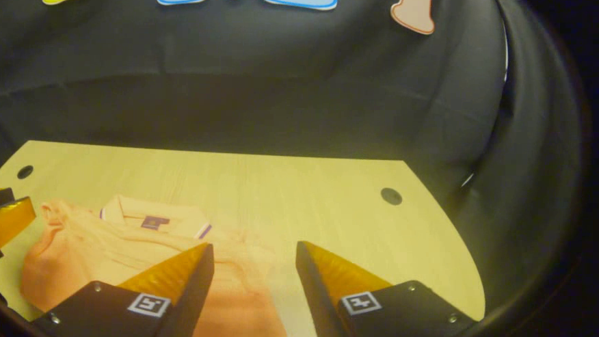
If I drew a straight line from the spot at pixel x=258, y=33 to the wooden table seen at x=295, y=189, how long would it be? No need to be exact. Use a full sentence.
A string stretched from the spot at pixel x=258, y=33 to the wooden table seen at x=295, y=189 would measure 341mm.
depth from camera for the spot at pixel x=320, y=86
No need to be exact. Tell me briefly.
The scene depth at the spot at pixel x=320, y=86 is 420mm.
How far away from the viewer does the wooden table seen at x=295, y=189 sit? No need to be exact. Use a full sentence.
The camera is separated from the wooden table seen at x=295, y=189 by 403mm.
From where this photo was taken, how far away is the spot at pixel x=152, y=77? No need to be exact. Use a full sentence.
By my estimate, the spot at pixel x=152, y=77 is 324mm from the camera.
